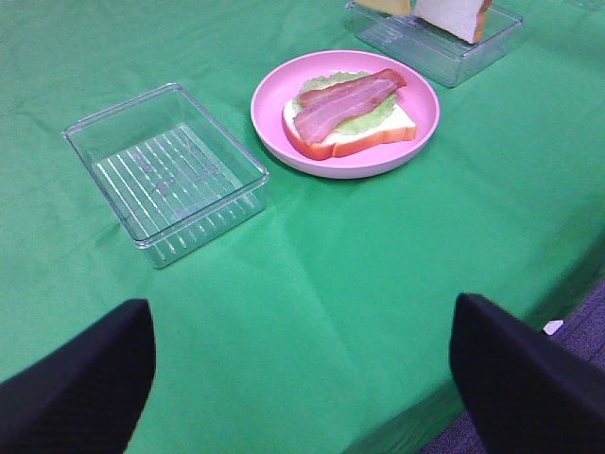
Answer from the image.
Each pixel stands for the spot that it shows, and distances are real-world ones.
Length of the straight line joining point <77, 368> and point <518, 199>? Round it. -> 46 cm.
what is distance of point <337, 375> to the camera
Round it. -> 36 cm.
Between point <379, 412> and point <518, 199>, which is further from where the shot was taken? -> Point <518, 199>.
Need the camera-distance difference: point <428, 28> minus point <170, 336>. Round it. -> 30 cm.
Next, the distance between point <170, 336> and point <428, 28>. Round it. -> 55 cm.
